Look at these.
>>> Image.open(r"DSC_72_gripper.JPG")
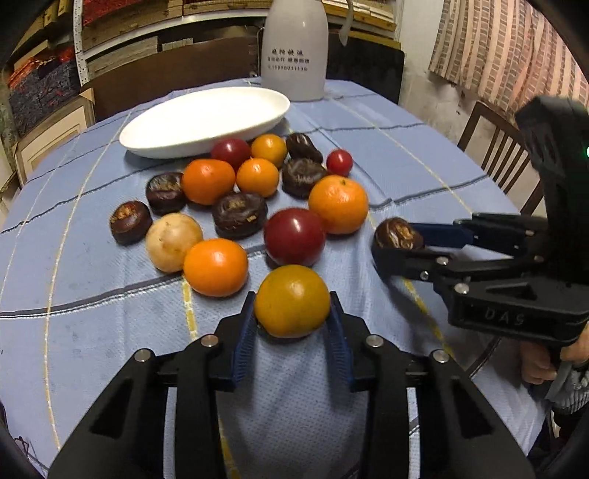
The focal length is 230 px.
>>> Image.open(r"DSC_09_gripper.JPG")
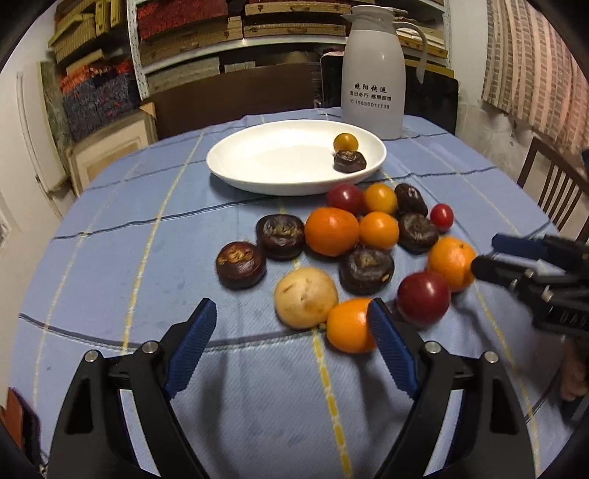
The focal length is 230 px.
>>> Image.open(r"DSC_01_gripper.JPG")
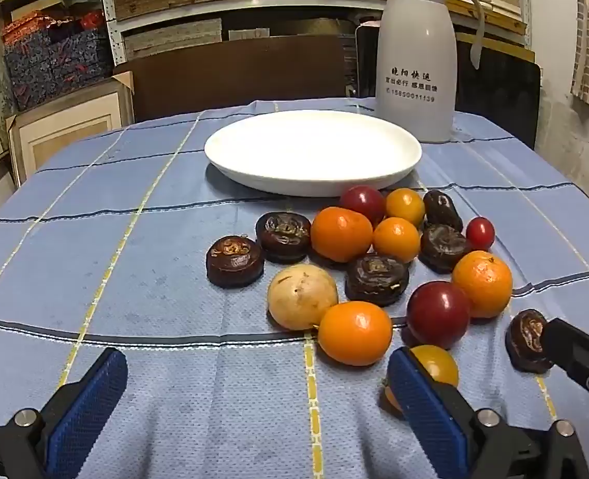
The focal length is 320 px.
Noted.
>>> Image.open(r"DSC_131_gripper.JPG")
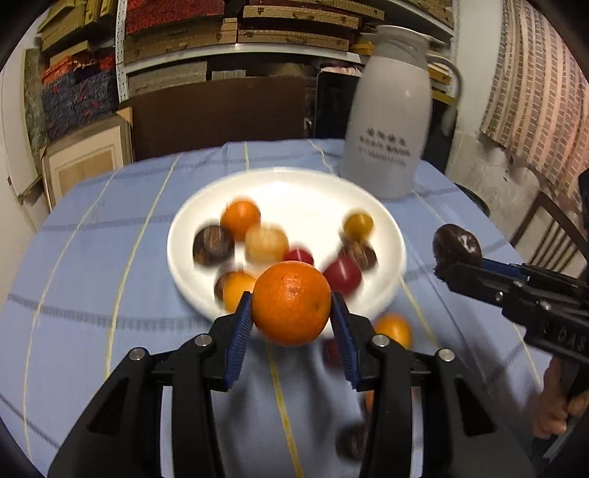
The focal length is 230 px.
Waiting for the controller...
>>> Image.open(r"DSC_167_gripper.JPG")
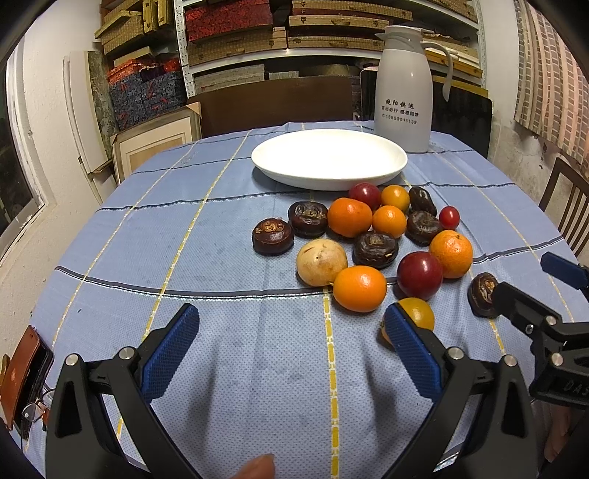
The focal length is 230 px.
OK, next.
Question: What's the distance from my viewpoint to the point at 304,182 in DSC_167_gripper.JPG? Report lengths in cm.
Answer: About 27.4 centimetres from the camera.

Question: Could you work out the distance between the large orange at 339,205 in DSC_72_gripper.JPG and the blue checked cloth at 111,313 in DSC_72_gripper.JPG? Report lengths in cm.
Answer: I get 18.6 centimetres.

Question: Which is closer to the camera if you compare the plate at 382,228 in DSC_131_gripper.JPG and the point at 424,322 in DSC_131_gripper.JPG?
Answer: The point at 424,322 in DSC_131_gripper.JPG is closer.

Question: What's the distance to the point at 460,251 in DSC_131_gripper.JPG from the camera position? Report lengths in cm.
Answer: The point at 460,251 in DSC_131_gripper.JPG sits about 11.1 centimetres away.

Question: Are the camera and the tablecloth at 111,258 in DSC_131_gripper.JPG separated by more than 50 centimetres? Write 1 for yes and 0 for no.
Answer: 0

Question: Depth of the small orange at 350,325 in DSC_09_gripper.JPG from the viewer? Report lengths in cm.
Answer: About 12.1 centimetres.

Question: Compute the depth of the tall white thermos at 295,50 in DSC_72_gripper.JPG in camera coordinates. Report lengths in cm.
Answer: About 30.9 centimetres from the camera.

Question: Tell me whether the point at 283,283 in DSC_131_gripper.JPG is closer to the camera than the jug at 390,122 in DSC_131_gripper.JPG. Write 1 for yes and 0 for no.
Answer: 1

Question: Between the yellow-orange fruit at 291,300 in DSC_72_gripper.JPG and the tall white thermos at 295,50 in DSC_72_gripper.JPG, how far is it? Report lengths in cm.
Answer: Estimated: 43.8 centimetres.

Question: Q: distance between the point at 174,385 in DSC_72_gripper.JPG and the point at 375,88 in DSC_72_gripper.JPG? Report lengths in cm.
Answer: I get 163.5 centimetres.

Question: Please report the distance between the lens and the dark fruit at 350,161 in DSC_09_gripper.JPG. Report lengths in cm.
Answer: Approximately 27.2 centimetres.

